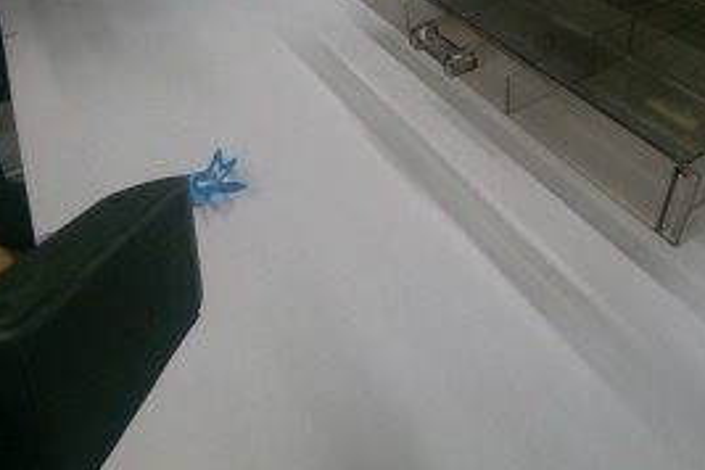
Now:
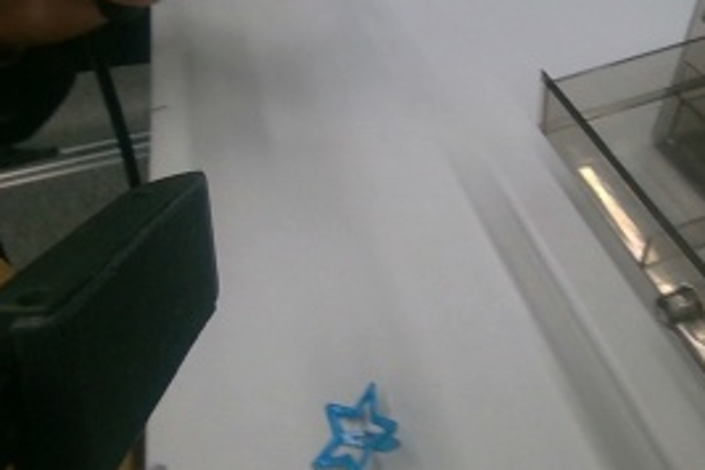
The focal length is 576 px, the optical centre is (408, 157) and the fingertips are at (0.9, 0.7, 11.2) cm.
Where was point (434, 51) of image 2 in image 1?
out of view
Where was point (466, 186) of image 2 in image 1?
[291, 43]
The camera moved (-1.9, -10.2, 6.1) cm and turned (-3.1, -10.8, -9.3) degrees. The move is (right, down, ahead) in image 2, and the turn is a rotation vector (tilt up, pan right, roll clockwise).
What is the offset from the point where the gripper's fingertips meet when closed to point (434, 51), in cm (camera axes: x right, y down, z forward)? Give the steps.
Same point in image 1: out of view, so can't triangulate
Depth by eye ≈ 35.7 cm
Right of the camera = (x - centre x) · depth / focal length = (434 - 408) · 35.7 / 576 = 1.6 cm
Down from the camera = (y - centre y) · depth / focal length = (51 - 157) · 35.7 / 576 = -6.6 cm
From the fingertips = (right, down, depth) - fingertips = (1.6, -6.6, 35.7) - (0.9, 0.7, 11.2) = (0.7, -7.3, 24.5) cm
Would the fingertips close on that exact spot? no
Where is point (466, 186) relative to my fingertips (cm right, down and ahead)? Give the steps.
Same point in image 1: (291, 43)
Lens distortion: small
Corrected for the turn = (291, 43) rotated by (3.1, 10.8, 9.3) degrees = (422, 4)
Parallax in y = 4 - 186 = -182 px
Pixels from centre = 4 - 157 = -153 px
Depth = (focal length · move down - pixels from centre · move ahead) / parallax = (576 · (-10.2) - (-153) · 6.1) / (-182) = (-5875.2 - (-933.3)) / (-182) = -4941.9 / (-182) = 27.2 cm
Right of the camera = (x - centre x) · depth / focal length = (466 - 408) · 27.2 / 576 = 2.7 cm
Down from the camera = (y - centre y) · depth / focal length = (186 - 157) · 27.2 / 576 = 1.4 cm
From the fingertips = (right, down, depth) - fingertips = (2.7, 1.4, 27.2) - (0.9, 0.7, 11.2) = (1.8, 0.7, 16.0) cm
Would the fingertips close on that exact spot? no
